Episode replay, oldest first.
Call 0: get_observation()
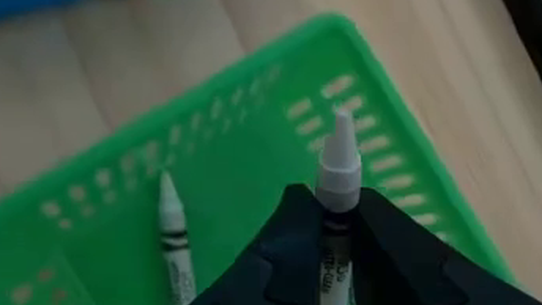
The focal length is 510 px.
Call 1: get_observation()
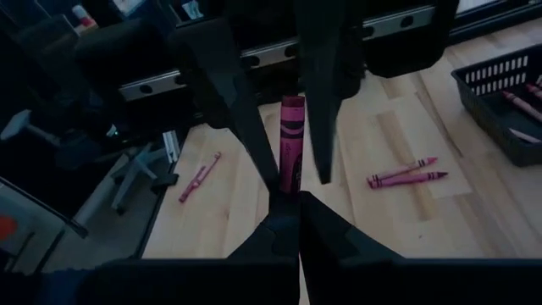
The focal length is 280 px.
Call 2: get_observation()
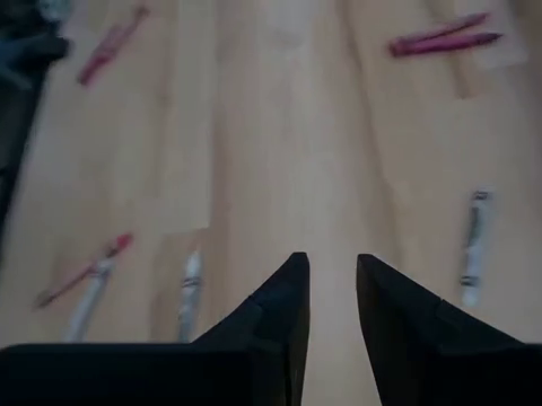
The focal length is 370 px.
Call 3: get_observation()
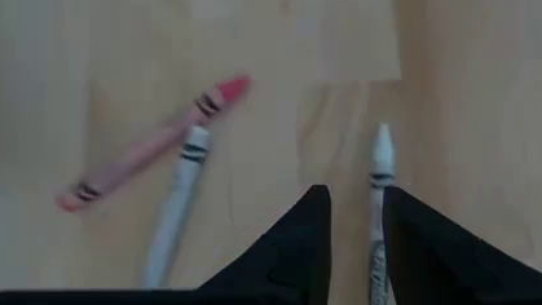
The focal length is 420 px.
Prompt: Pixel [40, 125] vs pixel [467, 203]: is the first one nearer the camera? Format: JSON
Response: {"result": false}

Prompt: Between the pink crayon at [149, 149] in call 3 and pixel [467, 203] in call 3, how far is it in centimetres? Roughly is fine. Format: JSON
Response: {"result_cm": 13}

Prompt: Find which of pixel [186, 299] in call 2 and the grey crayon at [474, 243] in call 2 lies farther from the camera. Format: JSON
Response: {"result": "pixel [186, 299] in call 2"}

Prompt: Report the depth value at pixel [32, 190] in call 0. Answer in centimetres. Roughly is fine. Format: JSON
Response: {"result_cm": 11}

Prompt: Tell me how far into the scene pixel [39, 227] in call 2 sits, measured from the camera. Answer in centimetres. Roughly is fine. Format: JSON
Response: {"result_cm": 34}

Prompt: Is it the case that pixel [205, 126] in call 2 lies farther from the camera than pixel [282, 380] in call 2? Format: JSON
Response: {"result": true}

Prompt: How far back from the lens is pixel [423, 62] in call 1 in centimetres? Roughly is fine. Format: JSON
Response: {"result_cm": 16}

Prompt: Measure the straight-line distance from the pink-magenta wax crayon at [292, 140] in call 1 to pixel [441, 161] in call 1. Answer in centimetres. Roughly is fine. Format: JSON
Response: {"result_cm": 33}

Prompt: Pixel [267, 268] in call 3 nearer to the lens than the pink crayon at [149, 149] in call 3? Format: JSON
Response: {"result": true}

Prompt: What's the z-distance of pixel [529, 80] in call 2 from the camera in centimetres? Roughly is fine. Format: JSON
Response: {"result_cm": 28}

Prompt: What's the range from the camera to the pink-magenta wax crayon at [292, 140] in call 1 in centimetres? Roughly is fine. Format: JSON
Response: {"result_cm": 10}

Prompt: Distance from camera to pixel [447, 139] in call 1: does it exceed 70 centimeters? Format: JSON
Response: {"result": false}

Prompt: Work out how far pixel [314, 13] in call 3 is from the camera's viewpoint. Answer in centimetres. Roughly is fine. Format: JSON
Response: {"result_cm": 18}

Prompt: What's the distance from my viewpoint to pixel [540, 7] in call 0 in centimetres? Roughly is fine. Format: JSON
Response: {"result_cm": 23}

